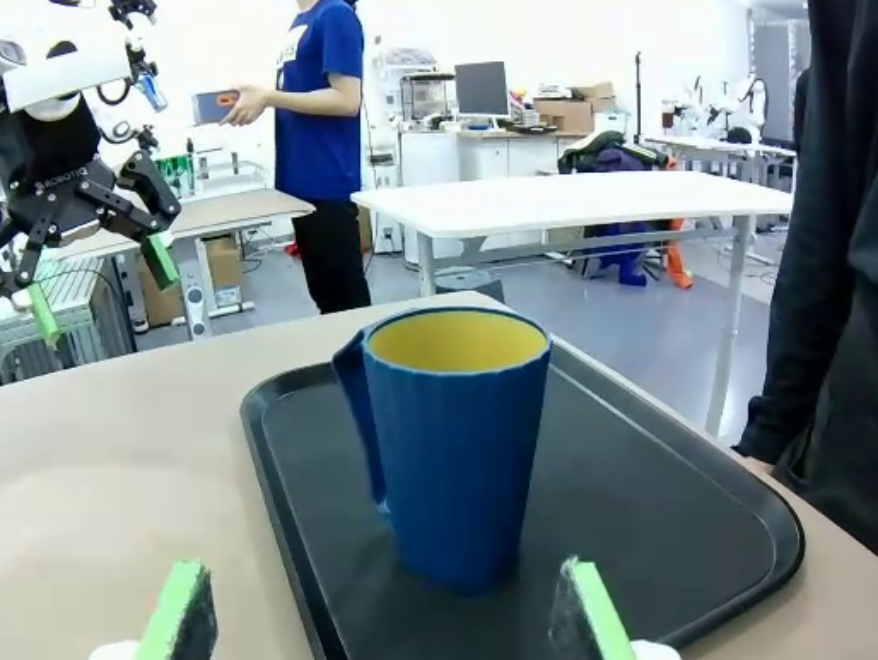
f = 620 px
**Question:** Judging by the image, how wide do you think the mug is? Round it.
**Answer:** 7 centimetres

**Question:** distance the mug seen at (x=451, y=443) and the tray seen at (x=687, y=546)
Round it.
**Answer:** 15 centimetres

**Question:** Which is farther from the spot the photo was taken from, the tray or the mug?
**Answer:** the tray

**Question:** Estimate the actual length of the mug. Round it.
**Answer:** 13 centimetres

